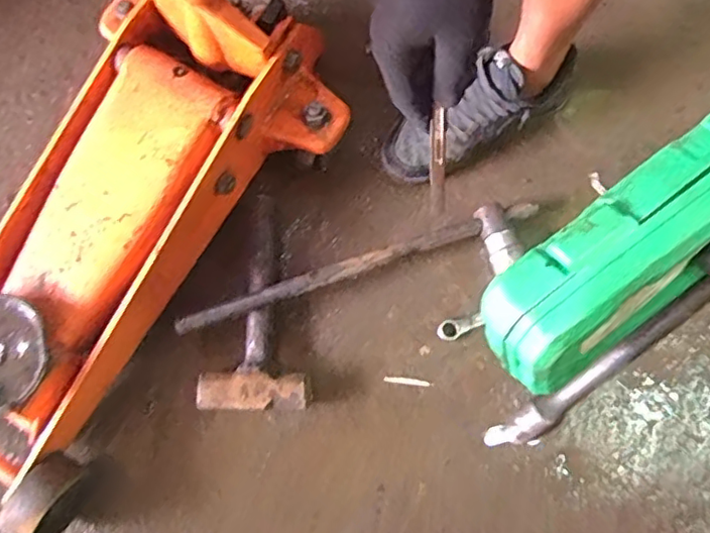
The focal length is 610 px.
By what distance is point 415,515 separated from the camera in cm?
70.3

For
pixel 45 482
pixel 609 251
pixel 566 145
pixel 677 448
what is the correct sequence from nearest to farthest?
1. pixel 609 251
2. pixel 45 482
3. pixel 677 448
4. pixel 566 145

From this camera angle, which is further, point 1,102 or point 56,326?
point 1,102

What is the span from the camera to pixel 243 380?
2.290ft

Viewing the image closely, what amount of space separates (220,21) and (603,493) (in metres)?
0.674

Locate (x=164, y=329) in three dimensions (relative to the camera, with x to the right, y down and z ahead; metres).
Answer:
(-0.238, 0.079, 0.762)

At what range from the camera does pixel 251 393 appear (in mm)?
695

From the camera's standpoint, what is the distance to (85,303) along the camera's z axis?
66.7cm

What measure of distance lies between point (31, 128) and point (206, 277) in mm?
336

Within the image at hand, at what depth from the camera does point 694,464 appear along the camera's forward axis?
27.65 inches

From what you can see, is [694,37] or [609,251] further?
[694,37]

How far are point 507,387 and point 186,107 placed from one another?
489 millimetres

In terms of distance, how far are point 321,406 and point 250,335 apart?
0.393 feet

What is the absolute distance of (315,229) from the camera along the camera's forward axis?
778mm

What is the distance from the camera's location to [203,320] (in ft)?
2.324

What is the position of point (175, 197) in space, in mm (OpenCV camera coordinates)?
(-196, -76, 665)

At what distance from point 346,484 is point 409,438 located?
0.300 ft

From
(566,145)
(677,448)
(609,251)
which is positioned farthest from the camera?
(566,145)

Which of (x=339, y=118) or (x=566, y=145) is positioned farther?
(x=566, y=145)

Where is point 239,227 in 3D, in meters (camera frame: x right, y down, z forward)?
(-0.149, -0.050, 0.782)

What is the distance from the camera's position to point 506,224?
0.742 metres

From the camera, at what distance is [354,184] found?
791 mm

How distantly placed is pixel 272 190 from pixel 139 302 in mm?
222
